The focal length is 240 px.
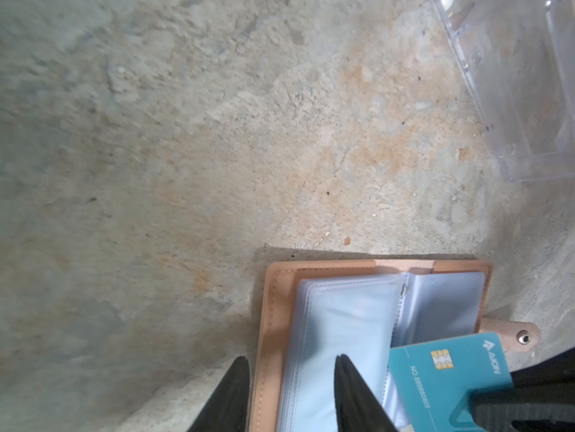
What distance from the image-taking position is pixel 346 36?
103 mm

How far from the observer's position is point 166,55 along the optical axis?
0.081 metres

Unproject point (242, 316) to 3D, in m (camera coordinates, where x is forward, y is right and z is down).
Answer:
(0.102, -0.019, 0.041)

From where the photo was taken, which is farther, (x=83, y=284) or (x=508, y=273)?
(x=508, y=273)

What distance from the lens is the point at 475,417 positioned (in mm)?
125

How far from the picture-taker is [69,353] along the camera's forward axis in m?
0.081

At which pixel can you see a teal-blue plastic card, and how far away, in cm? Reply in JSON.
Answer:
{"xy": [447, 369], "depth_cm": 12.3}

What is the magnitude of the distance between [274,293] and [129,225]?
60 millimetres

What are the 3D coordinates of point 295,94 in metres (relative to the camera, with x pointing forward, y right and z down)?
(0.098, 0.003, -0.044)

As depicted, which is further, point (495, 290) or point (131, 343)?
point (495, 290)

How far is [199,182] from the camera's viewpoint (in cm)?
8.9

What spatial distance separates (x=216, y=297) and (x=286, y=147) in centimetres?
6.3

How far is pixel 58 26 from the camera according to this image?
71 mm

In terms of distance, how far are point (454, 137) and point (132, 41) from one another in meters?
0.152

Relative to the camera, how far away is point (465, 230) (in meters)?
0.150

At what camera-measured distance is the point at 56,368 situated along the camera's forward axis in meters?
0.079

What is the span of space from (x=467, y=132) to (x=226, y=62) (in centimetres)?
13.4

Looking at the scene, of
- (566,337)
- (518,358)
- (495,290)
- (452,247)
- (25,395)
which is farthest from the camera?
(566,337)
